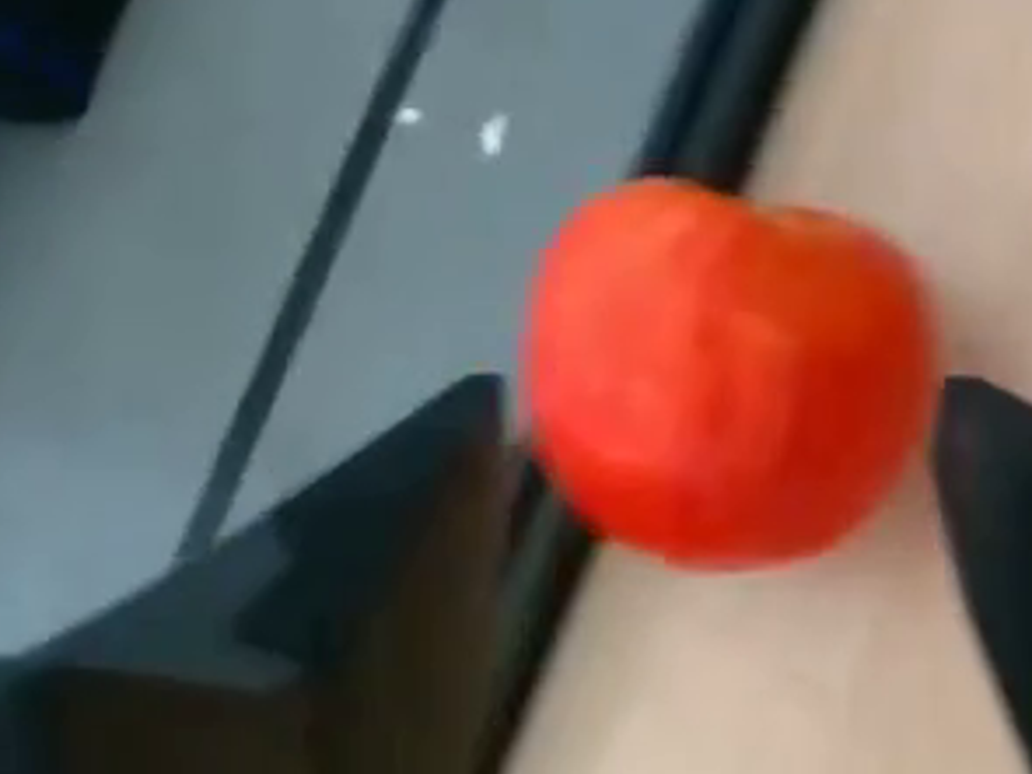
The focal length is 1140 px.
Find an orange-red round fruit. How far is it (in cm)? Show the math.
Location: (722, 369)
Edge pixels: (681, 566), (763, 208)
Size in pixels = √((763 − 681)² + (566 − 208)²) = 367 px
Actual size ≈ 6.0 cm
Depth = focal length × actual size / size in pixels = 1140 × 6.0 / 367 = 18.6 cm
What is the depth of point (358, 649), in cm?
6.6
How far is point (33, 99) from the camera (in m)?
1.856
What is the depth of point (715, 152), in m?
0.255
